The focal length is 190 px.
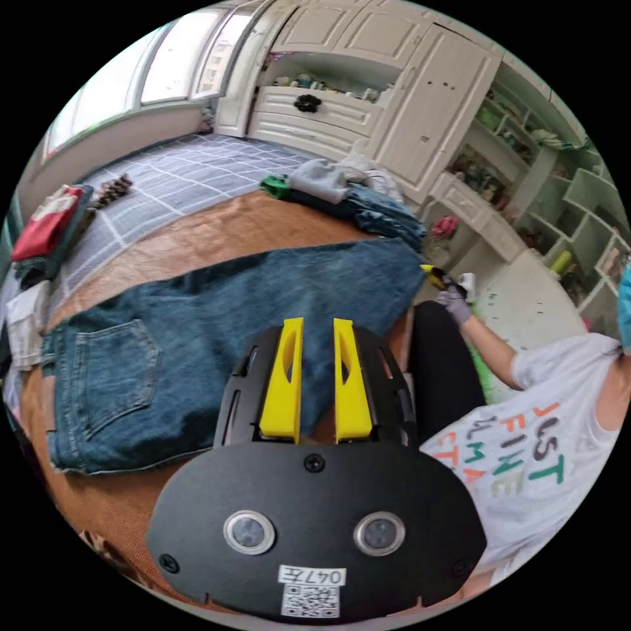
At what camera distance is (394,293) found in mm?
627

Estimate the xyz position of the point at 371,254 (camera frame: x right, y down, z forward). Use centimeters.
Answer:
(22.3, -27.8, 72.6)

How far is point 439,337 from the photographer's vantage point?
50.9cm

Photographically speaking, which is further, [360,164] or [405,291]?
[360,164]

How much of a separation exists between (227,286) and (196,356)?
20.7 centimetres

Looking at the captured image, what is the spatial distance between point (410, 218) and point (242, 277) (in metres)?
1.02

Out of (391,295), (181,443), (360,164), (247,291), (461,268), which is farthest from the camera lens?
(461,268)

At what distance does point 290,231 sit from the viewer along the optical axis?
2.195 feet

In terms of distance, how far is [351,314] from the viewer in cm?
48.5

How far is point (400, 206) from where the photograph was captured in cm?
101.3

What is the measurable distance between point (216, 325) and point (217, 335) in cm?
2.9

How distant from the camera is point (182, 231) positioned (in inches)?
19.93

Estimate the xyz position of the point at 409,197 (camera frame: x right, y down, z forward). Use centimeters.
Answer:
(87.3, -117.2, 140.6)

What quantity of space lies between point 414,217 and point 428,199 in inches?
30.72

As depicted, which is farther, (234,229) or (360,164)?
(360,164)

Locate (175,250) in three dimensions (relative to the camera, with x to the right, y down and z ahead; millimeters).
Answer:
(-440, -220, 453)

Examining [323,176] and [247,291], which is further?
[323,176]

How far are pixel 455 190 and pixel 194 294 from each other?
2000 millimetres

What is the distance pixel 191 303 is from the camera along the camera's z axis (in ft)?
1.14

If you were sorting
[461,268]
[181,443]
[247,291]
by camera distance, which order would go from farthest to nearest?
[461,268], [247,291], [181,443]

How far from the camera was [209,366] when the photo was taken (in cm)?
28.1

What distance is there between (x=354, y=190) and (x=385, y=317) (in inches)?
33.72

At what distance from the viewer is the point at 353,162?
1.26 metres
